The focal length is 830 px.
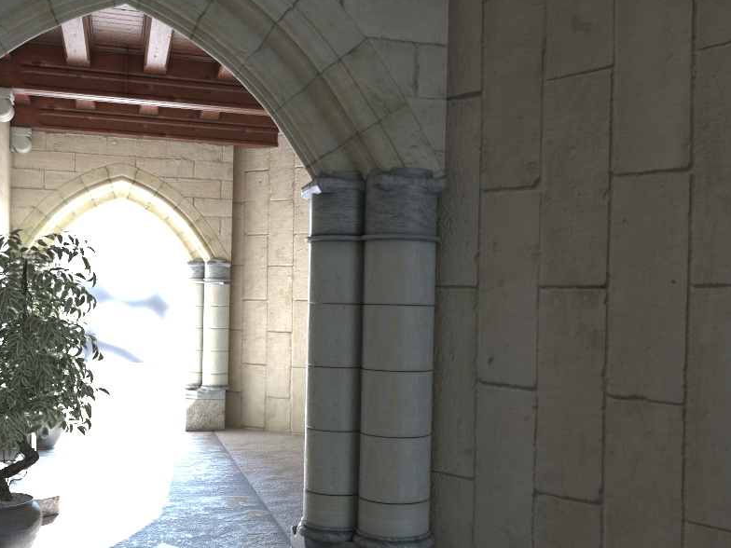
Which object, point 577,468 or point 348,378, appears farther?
point 348,378

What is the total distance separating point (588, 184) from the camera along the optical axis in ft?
8.65

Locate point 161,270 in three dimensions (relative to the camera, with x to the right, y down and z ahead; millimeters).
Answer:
(-2506, -38, 10140)

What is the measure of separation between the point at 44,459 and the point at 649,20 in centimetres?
516

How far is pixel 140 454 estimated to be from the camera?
6.94 metres

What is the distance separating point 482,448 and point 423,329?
1.53 feet

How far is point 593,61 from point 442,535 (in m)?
1.71

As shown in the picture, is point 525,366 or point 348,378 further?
point 348,378

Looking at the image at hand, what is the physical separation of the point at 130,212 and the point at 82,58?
3821 mm

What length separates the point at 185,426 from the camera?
327 inches

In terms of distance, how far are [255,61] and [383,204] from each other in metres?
0.68

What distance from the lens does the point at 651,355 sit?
2.45 metres

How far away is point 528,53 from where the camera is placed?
111 inches

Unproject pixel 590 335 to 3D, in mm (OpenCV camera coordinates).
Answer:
(707, 193, 2598)

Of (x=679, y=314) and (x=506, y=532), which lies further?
(x=506, y=532)

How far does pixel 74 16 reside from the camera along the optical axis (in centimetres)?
285

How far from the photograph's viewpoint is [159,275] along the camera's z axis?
1013cm

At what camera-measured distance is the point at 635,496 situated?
2.46 meters

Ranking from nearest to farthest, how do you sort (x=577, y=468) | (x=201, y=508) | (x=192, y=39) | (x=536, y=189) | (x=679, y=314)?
1. (x=679, y=314)
2. (x=577, y=468)
3. (x=536, y=189)
4. (x=192, y=39)
5. (x=201, y=508)

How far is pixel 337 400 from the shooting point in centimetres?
297

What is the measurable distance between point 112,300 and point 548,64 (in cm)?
813

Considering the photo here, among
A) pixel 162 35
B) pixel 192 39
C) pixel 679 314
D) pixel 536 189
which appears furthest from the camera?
pixel 162 35

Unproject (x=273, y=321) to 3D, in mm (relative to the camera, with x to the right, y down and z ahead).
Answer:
(-948, 497, 8495)
